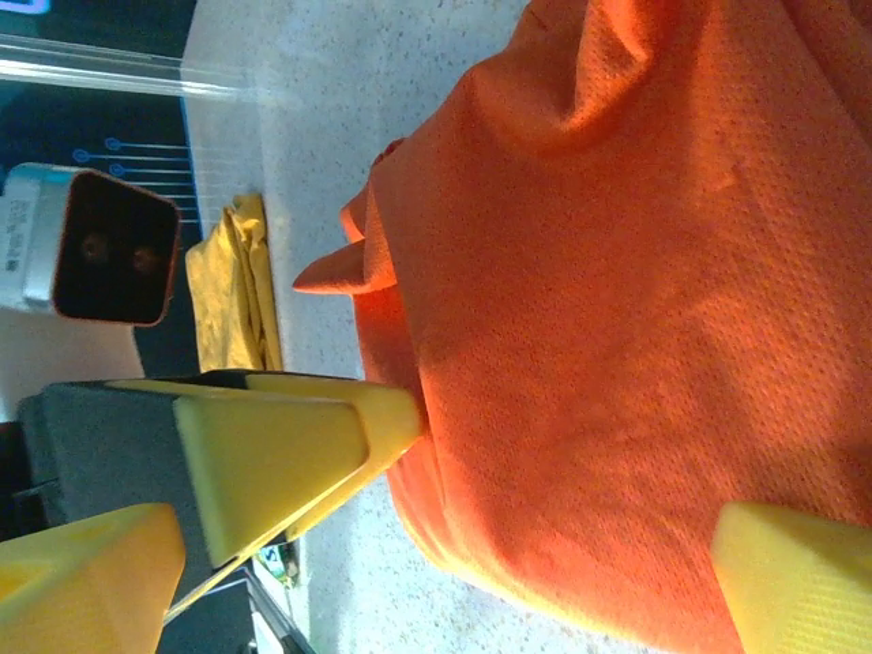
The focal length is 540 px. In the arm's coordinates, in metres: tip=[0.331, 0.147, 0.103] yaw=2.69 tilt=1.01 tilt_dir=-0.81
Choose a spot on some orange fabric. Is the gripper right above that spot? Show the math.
Orange fabric: at (606, 262)
Spot straight below the gripper: (605, 473)
Offset right in the picture ~ -0.008 m
Offset up in the picture ~ 0.045 m
Picture right, in the arm's axes = (cos(yaw), sin(yaw)) = (cos(2.69), sin(2.69)) = (-0.900, 0.436)
Picture up, in the arm's axes = (-sin(yaw), cos(yaw)) = (-0.436, -0.900)
Move = offset right * picture right + offset up * picture up = -0.008 * (-0.900, 0.436) + 0.045 * (-0.436, -0.900) = (-0.012, -0.044) m
New position = tip + move = (0.331, 0.147) + (-0.012, -0.044) = (0.319, 0.103) m
Length of the move = sqrt((-0.012)**2 + (-0.044)**2) = 0.046 m
Lined up (within 0.02 m)? 0.046 >= 0.02, so no
